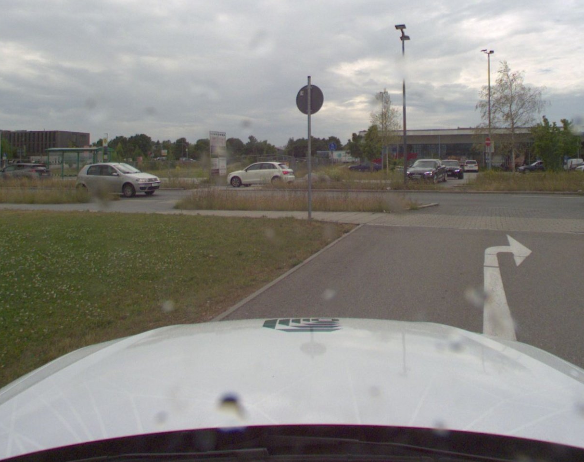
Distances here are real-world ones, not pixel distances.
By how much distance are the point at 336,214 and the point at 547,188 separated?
1134 cm

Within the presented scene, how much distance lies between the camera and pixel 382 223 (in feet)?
31.4

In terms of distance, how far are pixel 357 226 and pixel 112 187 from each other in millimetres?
14266

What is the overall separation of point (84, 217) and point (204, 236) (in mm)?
3717

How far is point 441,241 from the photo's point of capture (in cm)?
748

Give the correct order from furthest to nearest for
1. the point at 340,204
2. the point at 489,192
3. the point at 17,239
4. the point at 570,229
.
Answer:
the point at 489,192 > the point at 340,204 > the point at 570,229 > the point at 17,239

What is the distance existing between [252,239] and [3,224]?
17.4ft

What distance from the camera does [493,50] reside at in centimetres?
3615

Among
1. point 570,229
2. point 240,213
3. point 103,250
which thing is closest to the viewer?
point 103,250

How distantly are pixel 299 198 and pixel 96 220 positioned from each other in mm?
5918

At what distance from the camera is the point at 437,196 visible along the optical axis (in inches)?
697

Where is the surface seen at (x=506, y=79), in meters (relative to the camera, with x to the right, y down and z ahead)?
(14.75, -10.21, 30.60)

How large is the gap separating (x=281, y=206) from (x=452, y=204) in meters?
5.56

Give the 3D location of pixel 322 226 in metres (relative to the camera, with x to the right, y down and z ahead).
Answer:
(0.58, -0.11, 9.13)

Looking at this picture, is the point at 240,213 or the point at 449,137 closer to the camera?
the point at 240,213

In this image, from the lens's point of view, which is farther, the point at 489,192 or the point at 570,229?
the point at 489,192

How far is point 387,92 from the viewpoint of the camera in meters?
34.5

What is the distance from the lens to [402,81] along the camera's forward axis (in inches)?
786

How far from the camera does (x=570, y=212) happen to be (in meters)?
12.6

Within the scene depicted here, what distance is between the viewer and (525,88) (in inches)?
1186

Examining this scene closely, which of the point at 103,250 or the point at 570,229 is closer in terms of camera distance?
the point at 103,250

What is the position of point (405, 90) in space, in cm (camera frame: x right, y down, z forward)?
(508, -620, 2006)

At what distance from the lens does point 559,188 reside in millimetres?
18165
